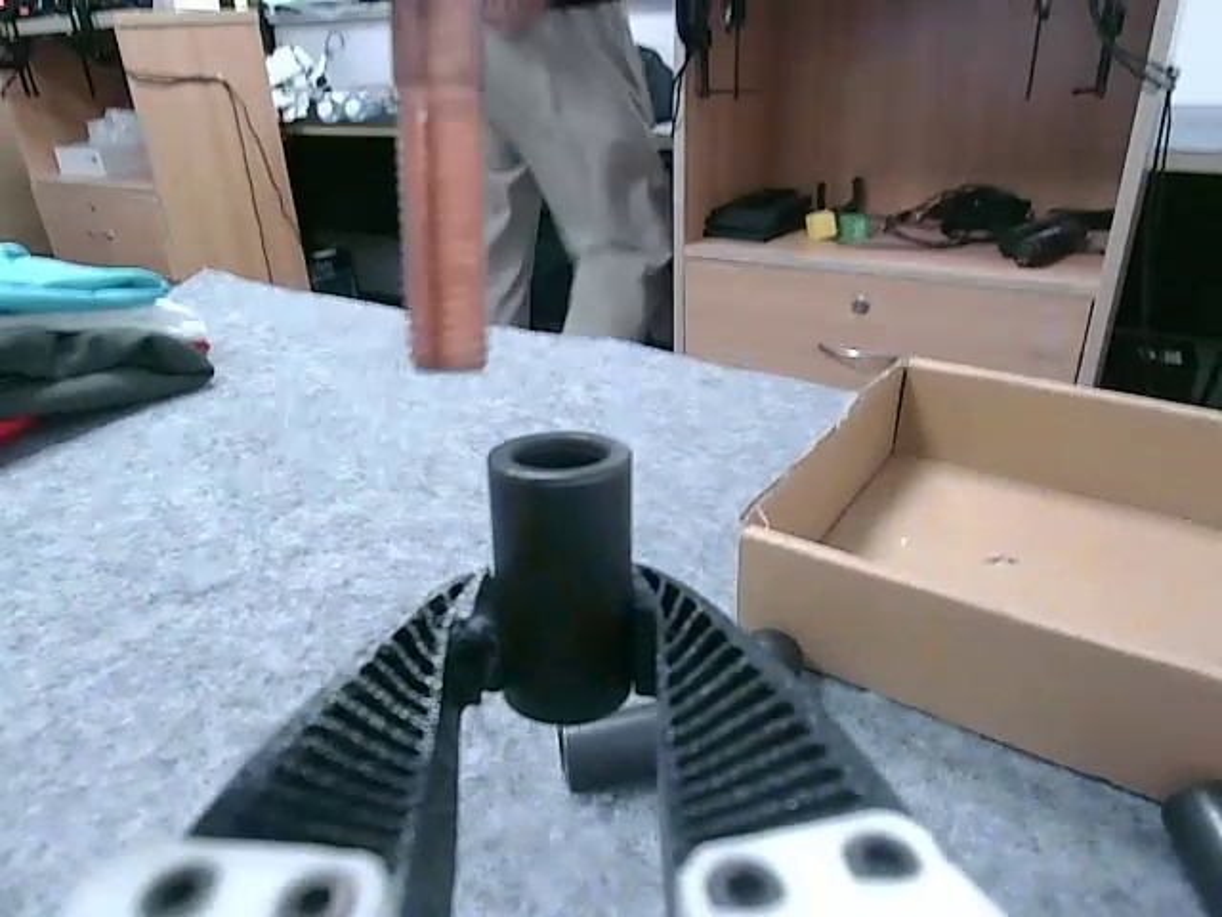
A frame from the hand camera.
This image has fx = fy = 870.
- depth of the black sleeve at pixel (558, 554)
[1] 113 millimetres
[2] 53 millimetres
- 1
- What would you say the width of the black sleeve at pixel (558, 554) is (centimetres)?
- 1.9 centimetres
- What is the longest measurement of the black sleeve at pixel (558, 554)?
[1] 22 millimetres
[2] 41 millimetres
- 2
